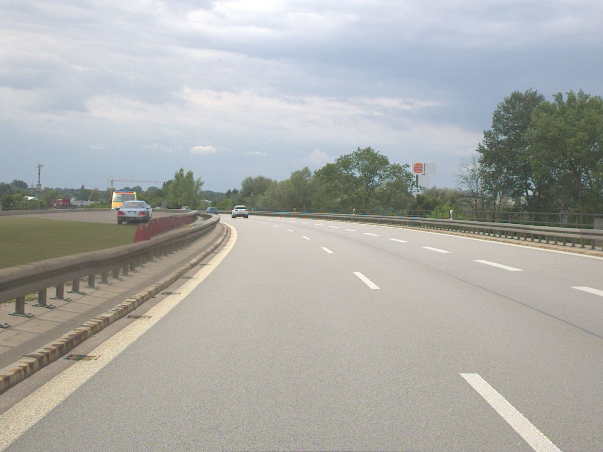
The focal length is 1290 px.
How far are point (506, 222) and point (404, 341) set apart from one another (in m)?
44.2

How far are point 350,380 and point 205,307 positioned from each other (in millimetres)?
8118

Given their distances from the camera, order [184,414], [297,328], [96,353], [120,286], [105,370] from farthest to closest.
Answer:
[120,286] → [297,328] → [96,353] → [105,370] → [184,414]

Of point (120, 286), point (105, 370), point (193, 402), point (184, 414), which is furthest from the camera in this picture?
point (120, 286)

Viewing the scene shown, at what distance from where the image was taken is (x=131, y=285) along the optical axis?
69.1ft

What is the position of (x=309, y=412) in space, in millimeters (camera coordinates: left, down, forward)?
(-59, 1330, 9283)

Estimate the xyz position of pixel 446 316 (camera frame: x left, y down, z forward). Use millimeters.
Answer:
(-1915, 1191, 17110)

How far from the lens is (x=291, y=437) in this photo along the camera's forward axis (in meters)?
8.37

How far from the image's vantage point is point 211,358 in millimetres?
12693

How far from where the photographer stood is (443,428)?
28.4ft

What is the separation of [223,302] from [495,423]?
36.3ft

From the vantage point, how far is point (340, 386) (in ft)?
35.2

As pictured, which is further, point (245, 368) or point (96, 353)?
point (96, 353)

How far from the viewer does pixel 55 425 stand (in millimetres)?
8785

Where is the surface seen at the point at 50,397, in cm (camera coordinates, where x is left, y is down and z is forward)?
(195, 133, 1006)

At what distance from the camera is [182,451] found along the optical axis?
7.88 metres

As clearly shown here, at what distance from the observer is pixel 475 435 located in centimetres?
836

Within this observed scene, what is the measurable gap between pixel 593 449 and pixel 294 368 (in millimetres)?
4394

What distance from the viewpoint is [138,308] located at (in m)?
18.0

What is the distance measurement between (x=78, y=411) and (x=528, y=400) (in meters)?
3.40

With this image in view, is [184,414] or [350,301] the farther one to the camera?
[350,301]

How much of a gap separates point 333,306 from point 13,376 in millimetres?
8704
